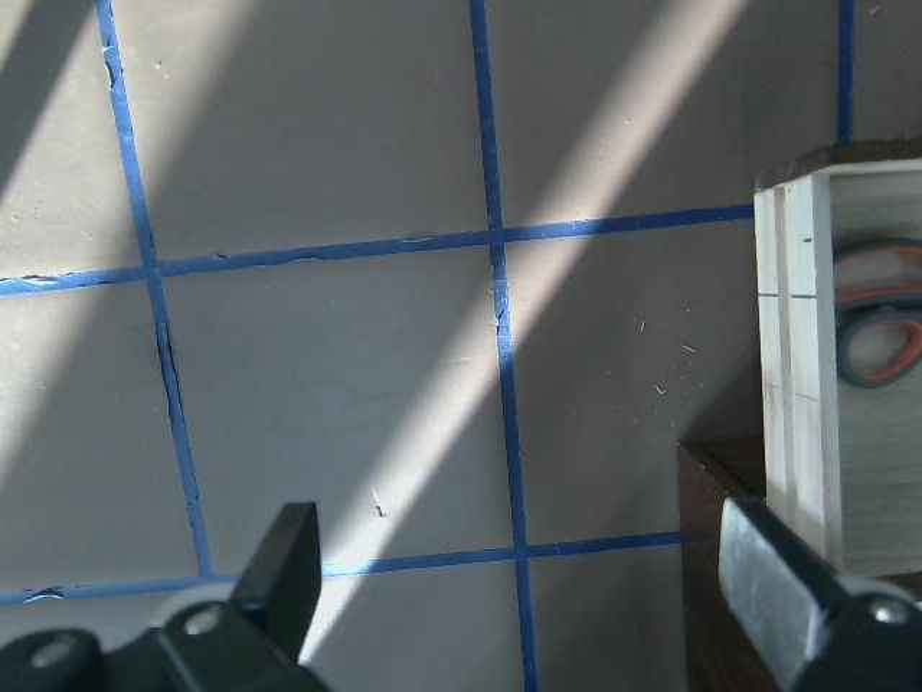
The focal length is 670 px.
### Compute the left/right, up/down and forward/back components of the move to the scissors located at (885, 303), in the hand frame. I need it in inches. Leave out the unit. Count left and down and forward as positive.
[-7.8, -0.8, 8.0]

